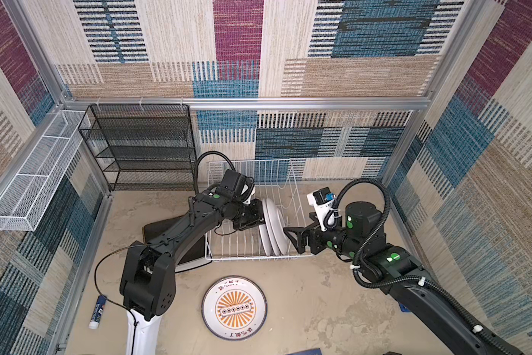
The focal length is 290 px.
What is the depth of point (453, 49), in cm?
82.9
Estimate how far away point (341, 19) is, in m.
0.787
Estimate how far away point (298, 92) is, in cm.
96.0
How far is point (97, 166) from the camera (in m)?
1.154
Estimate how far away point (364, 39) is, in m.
0.827
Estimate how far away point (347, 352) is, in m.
0.815
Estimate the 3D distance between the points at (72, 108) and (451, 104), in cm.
118.5
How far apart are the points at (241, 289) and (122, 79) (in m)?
0.755
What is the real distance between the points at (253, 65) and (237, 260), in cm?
61.7
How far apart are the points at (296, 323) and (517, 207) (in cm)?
61.5
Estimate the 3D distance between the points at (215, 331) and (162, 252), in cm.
39.9
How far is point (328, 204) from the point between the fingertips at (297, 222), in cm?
13.5
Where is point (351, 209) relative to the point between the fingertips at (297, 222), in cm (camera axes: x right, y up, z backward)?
7.0, 3.1, 18.1
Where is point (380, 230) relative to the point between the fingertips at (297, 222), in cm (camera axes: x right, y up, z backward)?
11.7, -0.8, 20.0
